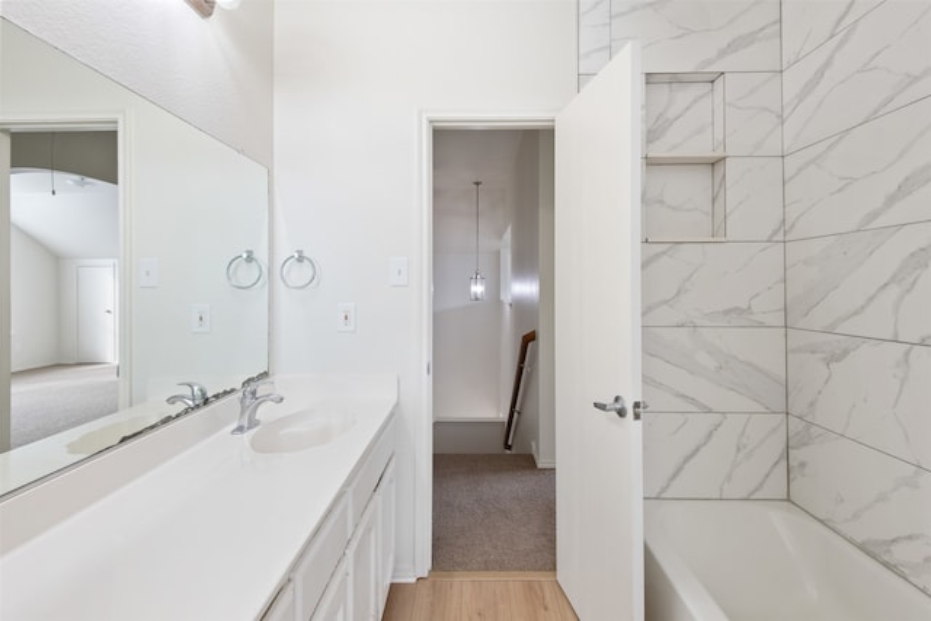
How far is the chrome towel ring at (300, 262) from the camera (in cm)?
179.2
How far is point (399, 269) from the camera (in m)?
1.78
